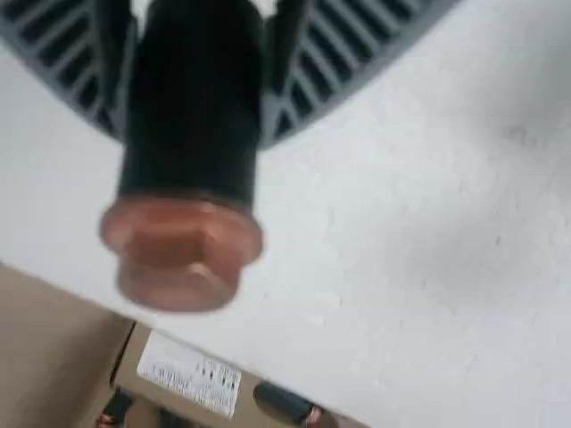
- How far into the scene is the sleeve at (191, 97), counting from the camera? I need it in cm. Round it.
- Maybe 11 cm.
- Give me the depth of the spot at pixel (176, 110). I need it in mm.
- Its depth is about 105 mm.
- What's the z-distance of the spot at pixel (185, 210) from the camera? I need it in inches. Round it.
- 4 in.
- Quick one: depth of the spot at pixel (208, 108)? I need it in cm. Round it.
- About 11 cm.
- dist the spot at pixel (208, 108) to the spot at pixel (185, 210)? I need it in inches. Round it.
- ~1 in
